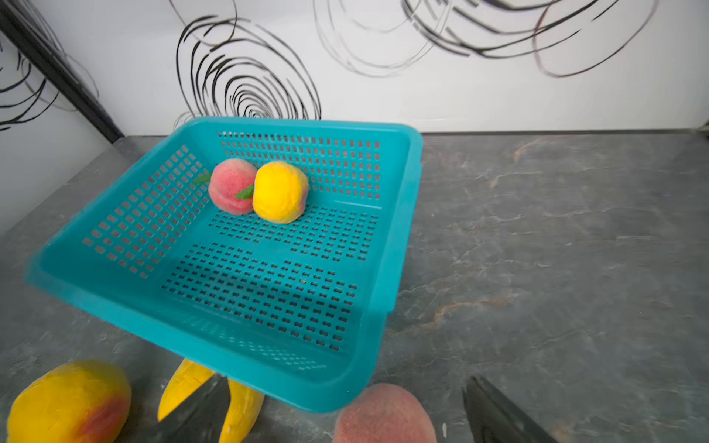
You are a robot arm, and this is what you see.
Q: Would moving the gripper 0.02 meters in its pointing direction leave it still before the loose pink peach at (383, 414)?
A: Yes.
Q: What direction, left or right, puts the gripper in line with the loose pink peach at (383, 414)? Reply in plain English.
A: To line up with the loose pink peach at (383, 414), the gripper must shift right.
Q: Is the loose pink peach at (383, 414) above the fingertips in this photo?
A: No.
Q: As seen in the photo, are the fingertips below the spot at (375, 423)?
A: No.
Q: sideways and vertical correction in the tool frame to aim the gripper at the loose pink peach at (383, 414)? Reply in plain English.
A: Aligning the claw with the loose pink peach at (383, 414) in the tool frame takes 0.018 meters to the right and 0.089 meters down.
